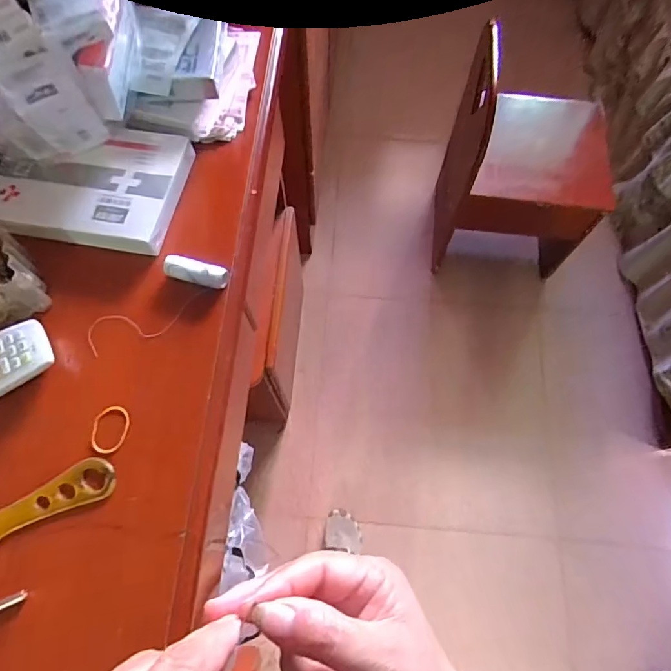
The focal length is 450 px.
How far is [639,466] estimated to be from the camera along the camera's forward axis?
1168mm

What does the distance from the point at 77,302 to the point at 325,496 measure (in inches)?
33.02

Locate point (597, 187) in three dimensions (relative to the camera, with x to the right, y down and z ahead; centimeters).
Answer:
(61.5, -34.7, 106.4)

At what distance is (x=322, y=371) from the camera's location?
120.5cm

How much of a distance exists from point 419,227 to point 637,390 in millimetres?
793

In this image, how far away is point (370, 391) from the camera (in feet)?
3.946

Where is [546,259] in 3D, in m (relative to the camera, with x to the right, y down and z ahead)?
(0.593, -0.215, 1.277)

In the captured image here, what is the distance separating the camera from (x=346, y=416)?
1.158m

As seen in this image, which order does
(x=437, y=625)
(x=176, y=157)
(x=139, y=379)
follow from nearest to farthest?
(x=139, y=379) < (x=176, y=157) < (x=437, y=625)

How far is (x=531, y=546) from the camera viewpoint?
1063 millimetres

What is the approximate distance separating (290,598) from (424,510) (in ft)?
3.365

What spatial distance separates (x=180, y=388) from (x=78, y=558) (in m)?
0.144

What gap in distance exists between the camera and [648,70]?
4.278 feet

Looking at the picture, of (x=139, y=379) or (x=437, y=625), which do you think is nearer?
(x=139, y=379)

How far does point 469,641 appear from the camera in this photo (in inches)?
40.55

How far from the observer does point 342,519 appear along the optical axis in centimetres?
107.4

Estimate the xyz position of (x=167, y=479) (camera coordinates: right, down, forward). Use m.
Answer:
(-0.134, 0.115, 0.361)

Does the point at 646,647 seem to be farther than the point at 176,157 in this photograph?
Yes

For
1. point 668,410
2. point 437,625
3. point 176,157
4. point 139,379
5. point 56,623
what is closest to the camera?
point 56,623

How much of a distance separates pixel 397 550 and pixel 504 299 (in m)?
0.738

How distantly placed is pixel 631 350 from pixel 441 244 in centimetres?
59.3

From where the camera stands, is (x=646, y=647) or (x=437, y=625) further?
(x=646, y=647)

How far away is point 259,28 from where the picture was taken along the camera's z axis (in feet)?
1.859
